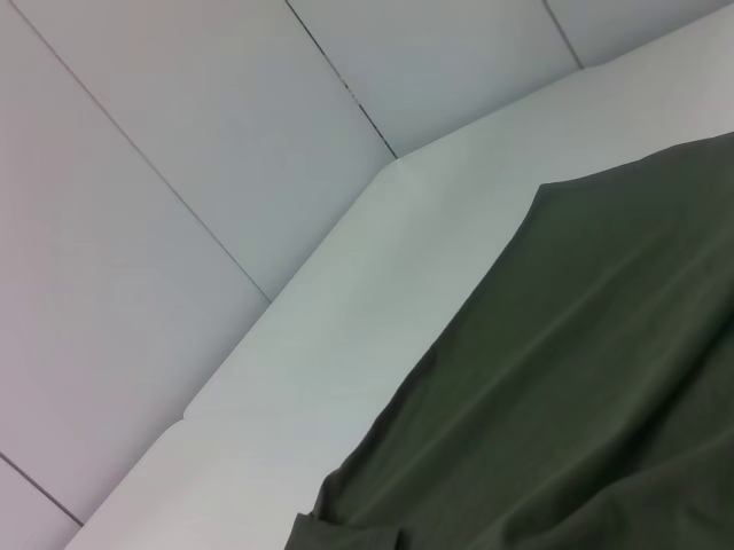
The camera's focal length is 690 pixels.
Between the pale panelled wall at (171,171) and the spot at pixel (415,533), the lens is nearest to the spot at pixel (415,533).
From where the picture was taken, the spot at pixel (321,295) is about 90.0 centimetres away.
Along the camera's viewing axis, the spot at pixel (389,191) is 108.6 centimetres out.
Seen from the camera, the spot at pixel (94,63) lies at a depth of 91.4 centimetres.
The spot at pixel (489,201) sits 78.6 centimetres from the camera.
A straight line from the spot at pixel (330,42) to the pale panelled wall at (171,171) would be 34.6 centimetres long.
